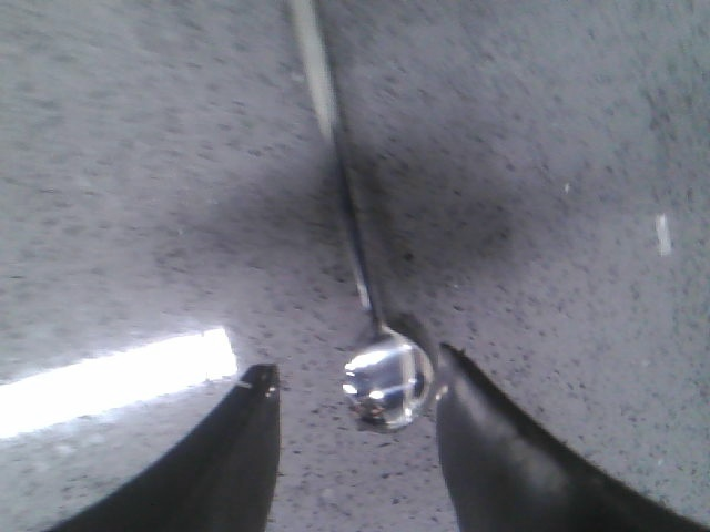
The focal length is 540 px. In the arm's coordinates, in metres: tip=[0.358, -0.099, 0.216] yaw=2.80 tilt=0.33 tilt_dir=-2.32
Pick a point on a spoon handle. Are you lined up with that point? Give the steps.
Spoon handle: at (312, 43)
Going straight down, the gripper lands at: (327, 319)
Error right in the picture ≈ -0.002 m
Error up in the picture ≈ 0.108 m
Picture right, in the arm's axes = (cos(yaw), sin(yaw)) = (cos(2.80), sin(2.80)) = (-0.942, 0.335)
Picture up, in the arm's axes = (-sin(yaw), cos(yaw)) = (-0.335, -0.942)
Move = error right × picture right + error up × picture up = -0.002 × (-0.942, 0.335) + 0.108 × (-0.335, -0.942) = (-0.034, -0.102) m
Goal = tip + move = (0.358, -0.099) + (-0.034, -0.102) = (0.324, -0.201) m
Distance to move = √((-0.034)² + (-0.102)²) = 0.108 m
Lined up (within 0.02 m)? 0.108 ≥ 0.02, so no
